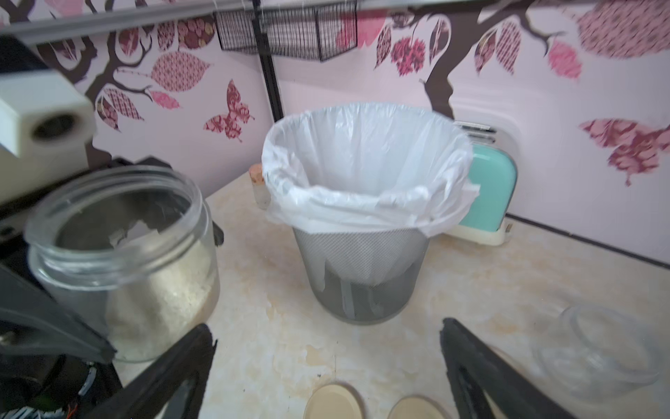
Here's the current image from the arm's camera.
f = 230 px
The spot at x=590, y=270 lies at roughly 44.7 centimeters from the camera.
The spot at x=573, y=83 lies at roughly 44.2 centimeters from the camera.
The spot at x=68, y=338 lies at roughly 12.2 centimeters from the camera.
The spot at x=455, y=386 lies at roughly 8.7 centimeters from the camera.
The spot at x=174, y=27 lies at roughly 59.2 centimeters from the camera.
